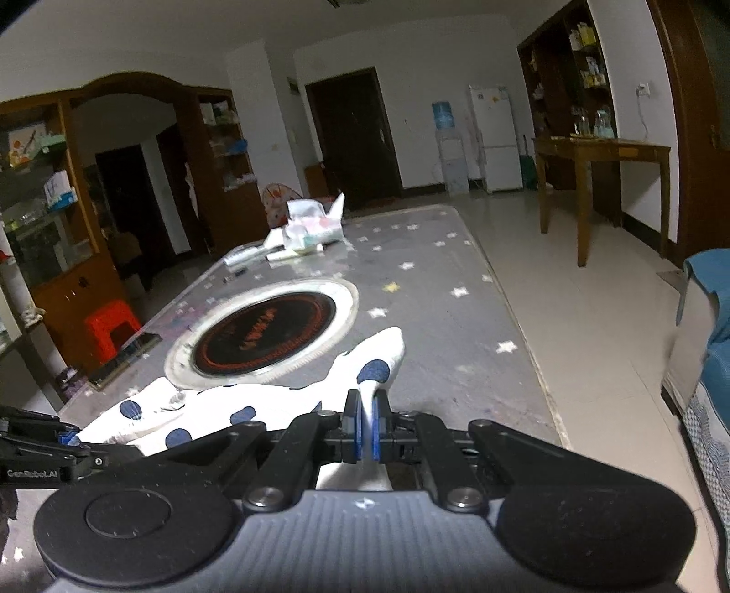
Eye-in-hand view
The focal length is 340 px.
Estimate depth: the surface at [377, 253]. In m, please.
I'd say 0.668 m.
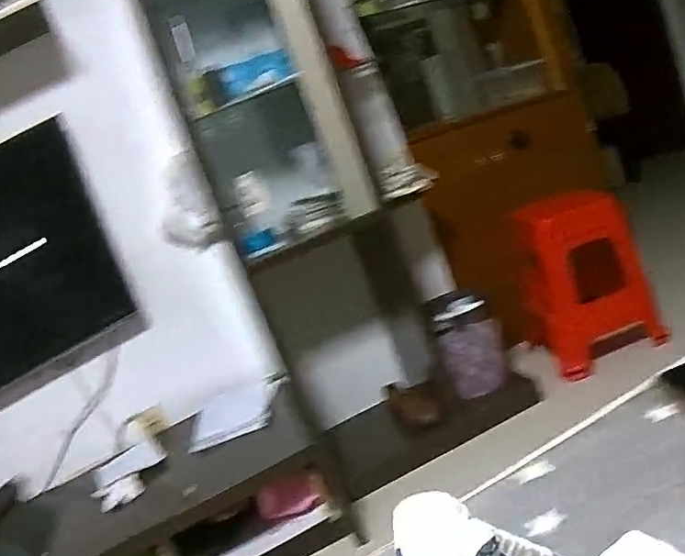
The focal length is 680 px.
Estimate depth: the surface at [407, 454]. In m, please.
I'd say 1.804 m.
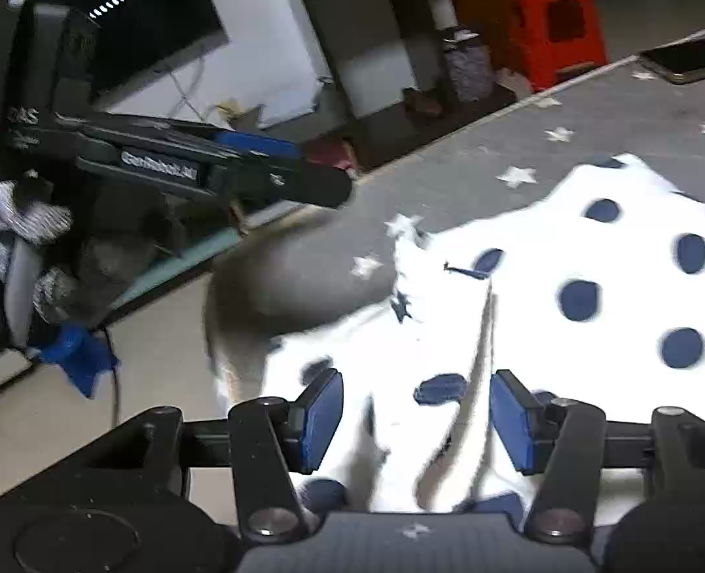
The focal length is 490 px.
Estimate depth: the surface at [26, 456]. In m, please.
I'd say 1.350 m.
